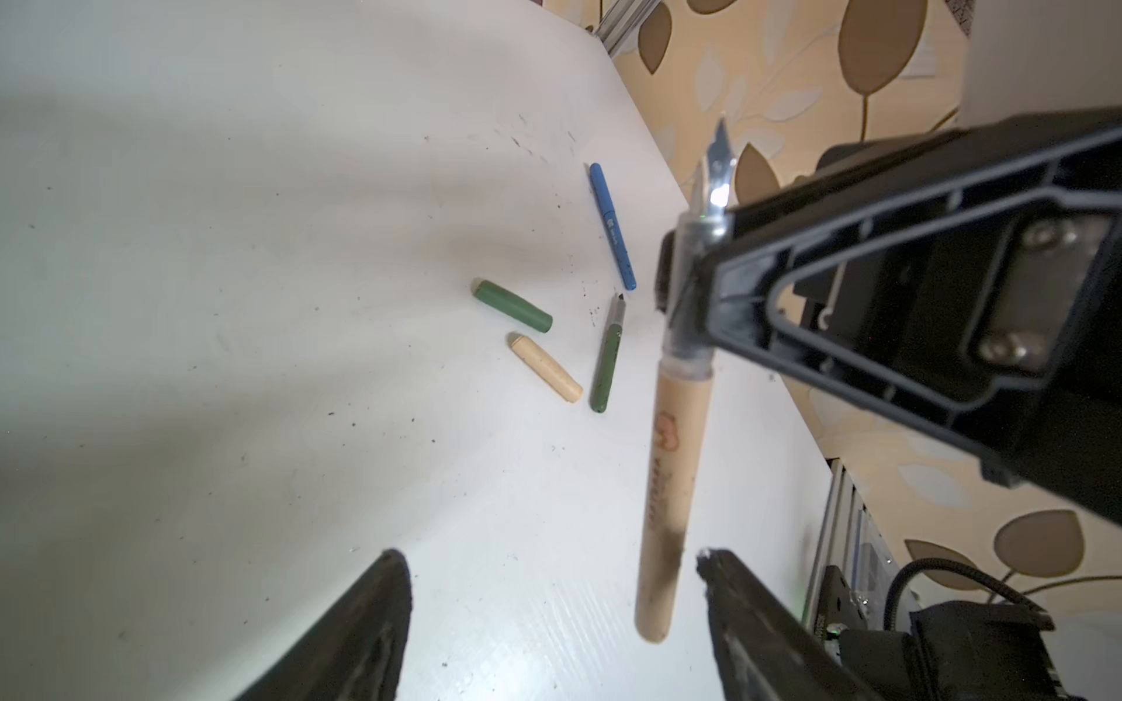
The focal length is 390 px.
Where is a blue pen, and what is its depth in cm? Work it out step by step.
Location: (594, 169)
Endpoints: (592, 164), (632, 290)
Span in pixels = sqrt((632 - 592)^2 + (290 - 164)^2) = 132 px
Physical span ≈ 13.8 cm
Distance = focal length * physical span / span in pixels = 390 * 13.8 / 132 = 40.8 cm
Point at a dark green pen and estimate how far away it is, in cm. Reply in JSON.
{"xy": [602, 388], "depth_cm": 29.4}
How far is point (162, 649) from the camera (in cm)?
12.3
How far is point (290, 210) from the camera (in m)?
0.20
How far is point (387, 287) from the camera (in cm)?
21.8
